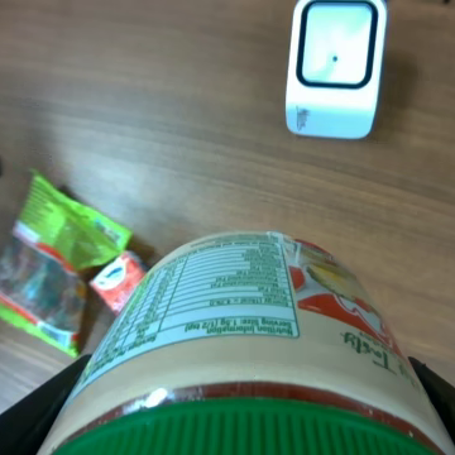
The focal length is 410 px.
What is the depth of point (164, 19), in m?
0.53
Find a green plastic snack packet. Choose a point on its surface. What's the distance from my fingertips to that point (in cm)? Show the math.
Where the fingertips would meet: at (250, 377), depth ≈ 9.5 cm
Green plastic snack packet: at (68, 239), depth ≈ 42.5 cm
Forward = object depth - fingertip depth = 42.5 - 9.5 = 33.0 cm
Right of the fingertips ≈ -18.9 cm
Down from the fingertips ≈ -2.2 cm
Distance = sqrt(forward^2 + right^2 + down^2) = sqrt(33.0^2 + (-18.9)^2 + (-2.2)^2) = 38.1 cm
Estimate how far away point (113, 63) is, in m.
0.52
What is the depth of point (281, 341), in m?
0.06
